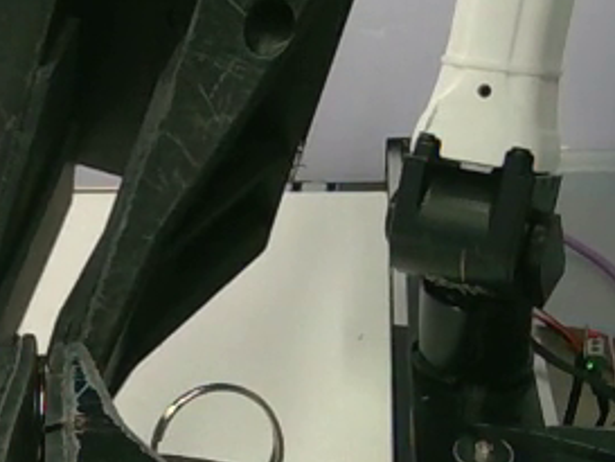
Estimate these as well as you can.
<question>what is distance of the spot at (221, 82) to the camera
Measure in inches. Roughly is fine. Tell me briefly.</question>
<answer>Maybe 6 in.</answer>
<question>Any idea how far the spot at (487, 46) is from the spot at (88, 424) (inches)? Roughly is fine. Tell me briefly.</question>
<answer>Somewhere around 18 in.</answer>
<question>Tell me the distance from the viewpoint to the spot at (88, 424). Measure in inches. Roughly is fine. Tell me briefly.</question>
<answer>Close to 4 in.</answer>
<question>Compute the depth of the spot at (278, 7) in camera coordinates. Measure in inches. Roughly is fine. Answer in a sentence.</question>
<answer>The camera is 6 in from the spot at (278, 7).</answer>
